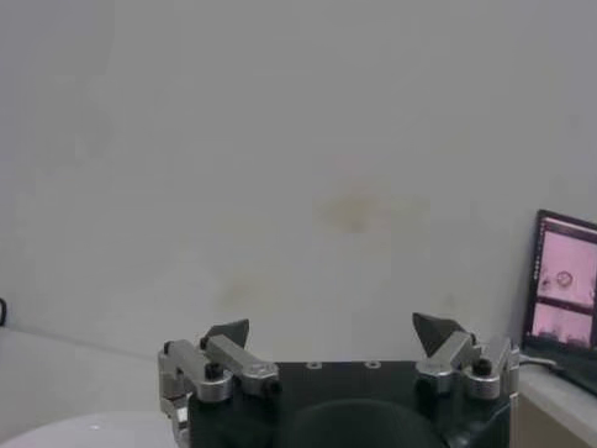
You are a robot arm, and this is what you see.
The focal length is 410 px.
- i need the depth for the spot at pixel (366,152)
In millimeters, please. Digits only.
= 704
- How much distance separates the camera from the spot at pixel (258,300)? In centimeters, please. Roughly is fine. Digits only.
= 70
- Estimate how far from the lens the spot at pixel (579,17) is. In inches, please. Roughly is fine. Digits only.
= 28
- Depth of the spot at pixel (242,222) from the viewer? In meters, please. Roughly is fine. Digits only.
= 0.70
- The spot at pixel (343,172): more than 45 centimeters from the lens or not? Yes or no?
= Yes.
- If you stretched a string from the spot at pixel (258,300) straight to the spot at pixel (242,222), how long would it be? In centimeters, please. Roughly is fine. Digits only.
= 14
